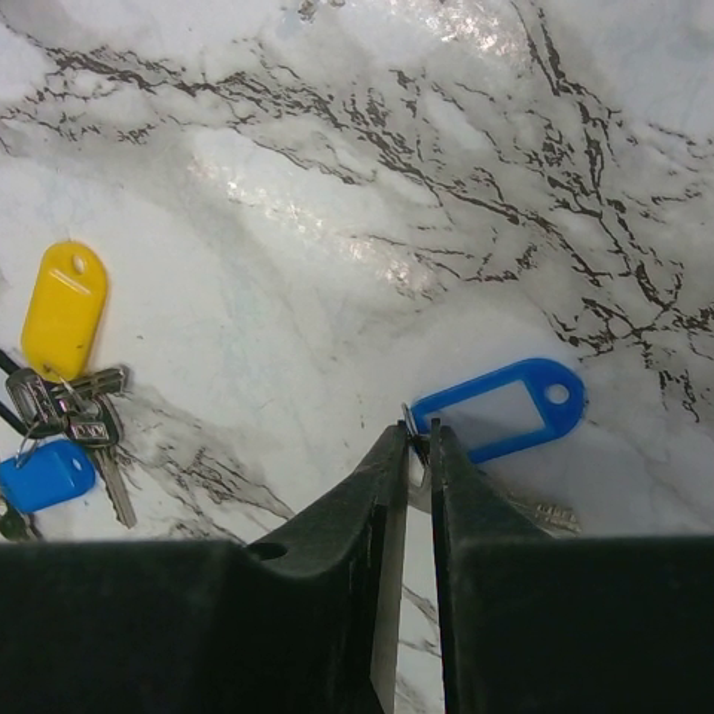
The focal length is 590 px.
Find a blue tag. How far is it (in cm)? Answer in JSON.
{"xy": [57, 475], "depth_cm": 20.8}
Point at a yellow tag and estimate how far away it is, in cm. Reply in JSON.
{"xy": [60, 327], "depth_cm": 18.1}
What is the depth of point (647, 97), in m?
0.116
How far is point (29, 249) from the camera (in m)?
0.180
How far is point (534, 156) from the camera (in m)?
0.127
